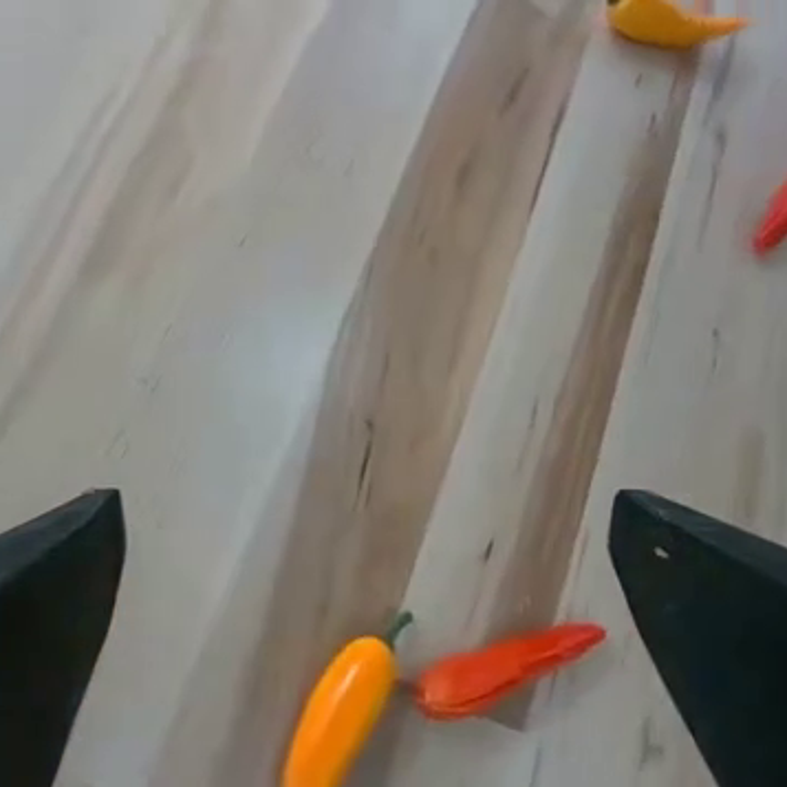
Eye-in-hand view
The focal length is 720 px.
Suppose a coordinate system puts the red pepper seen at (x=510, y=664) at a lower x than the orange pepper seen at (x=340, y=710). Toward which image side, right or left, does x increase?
left
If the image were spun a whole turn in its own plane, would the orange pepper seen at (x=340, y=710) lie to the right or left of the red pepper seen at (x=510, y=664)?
left
